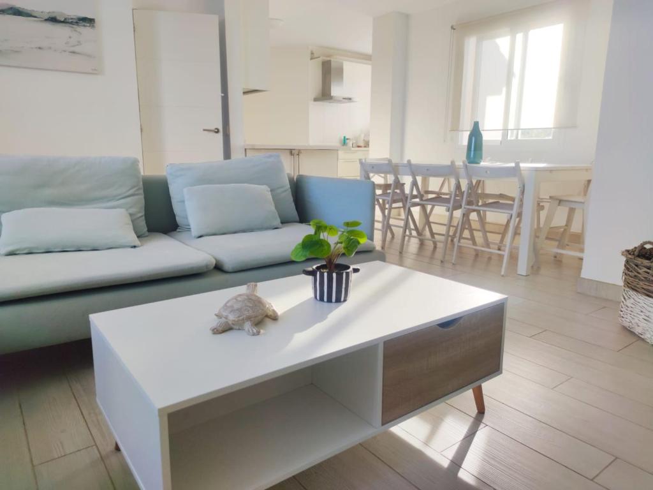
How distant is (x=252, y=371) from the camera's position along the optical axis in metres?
0.93

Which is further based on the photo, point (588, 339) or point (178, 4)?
point (178, 4)

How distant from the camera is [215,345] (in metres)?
1.07

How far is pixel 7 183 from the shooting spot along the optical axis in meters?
2.05

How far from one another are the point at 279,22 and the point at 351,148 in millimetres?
2272

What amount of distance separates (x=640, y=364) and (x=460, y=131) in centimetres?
390

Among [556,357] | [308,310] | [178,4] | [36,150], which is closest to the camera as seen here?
[308,310]

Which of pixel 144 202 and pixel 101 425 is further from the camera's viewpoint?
pixel 144 202

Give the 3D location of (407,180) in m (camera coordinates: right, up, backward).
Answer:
(1.08, 0.85, -6.18)

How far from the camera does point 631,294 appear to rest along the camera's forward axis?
2152 millimetres

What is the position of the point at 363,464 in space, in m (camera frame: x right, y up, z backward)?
(0.10, -0.60, -1.26)

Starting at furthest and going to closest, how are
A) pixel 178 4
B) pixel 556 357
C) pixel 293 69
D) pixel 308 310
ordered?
pixel 293 69 > pixel 178 4 > pixel 556 357 > pixel 308 310

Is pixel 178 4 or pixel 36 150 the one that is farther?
pixel 178 4

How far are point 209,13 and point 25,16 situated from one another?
1621 mm

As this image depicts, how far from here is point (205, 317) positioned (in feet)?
4.11

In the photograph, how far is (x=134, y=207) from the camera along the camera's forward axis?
2318 mm

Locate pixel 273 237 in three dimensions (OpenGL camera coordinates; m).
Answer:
(-0.27, 0.04, -2.34)

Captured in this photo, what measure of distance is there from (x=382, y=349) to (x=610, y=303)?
2.13 metres

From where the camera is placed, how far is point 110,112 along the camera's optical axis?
3.82 m

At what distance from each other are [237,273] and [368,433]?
107 cm

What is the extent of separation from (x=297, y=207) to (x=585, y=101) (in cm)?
305

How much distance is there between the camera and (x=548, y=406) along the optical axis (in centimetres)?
156

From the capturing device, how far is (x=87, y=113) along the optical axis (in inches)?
147
